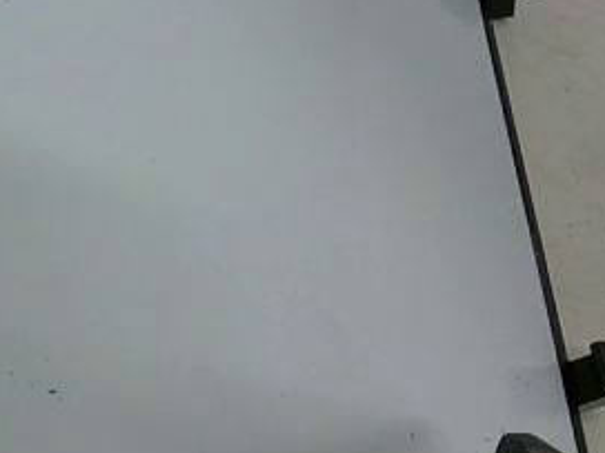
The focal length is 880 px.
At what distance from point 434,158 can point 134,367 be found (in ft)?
0.42

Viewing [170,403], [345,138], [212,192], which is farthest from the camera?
[345,138]

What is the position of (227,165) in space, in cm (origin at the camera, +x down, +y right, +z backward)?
(-1.0, -1.2, -14.6)

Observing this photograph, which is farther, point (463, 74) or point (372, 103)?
point (463, 74)

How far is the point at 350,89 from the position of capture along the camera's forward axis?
195 mm

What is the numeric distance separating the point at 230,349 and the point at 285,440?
1.6 centimetres

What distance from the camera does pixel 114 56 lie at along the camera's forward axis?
5.21 inches

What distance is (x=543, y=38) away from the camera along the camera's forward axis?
0.33m

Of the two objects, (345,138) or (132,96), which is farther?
(345,138)

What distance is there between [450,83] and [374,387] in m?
0.12

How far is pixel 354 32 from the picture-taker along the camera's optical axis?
8.22 inches

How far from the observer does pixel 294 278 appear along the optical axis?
0.15 meters

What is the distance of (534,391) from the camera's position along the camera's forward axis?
0.722 feet

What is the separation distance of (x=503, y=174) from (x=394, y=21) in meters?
0.06

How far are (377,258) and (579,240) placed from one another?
0.14m

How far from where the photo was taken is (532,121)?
1.024 feet

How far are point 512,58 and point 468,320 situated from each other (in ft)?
0.49

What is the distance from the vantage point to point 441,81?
245 mm

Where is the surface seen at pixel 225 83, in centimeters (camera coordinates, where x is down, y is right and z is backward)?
(-2.4, -1.3, -15.4)

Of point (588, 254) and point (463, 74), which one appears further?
point (588, 254)

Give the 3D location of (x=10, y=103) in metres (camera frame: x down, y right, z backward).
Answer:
(-0.015, -0.037, -0.112)

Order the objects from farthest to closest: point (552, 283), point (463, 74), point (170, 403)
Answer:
point (552, 283) → point (463, 74) → point (170, 403)

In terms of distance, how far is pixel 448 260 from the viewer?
0.20 m
